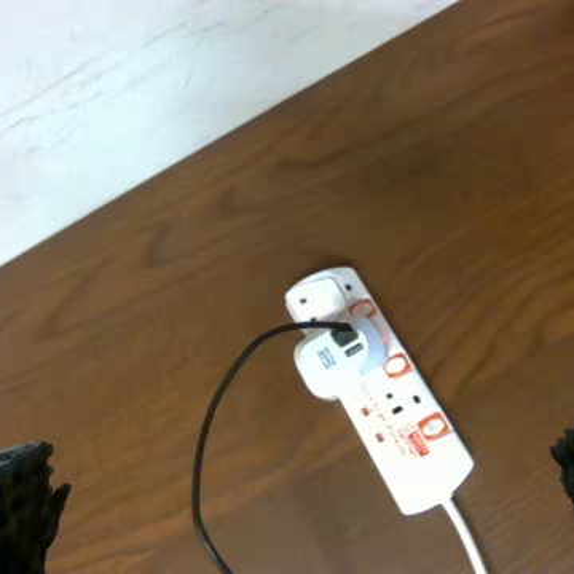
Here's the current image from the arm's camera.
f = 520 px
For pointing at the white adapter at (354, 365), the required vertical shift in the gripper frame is down.
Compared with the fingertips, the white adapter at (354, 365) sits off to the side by 2 inches right.
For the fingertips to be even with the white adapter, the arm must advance 10 inches.
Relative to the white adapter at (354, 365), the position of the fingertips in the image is lower.
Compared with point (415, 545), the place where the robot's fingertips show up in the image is higher.
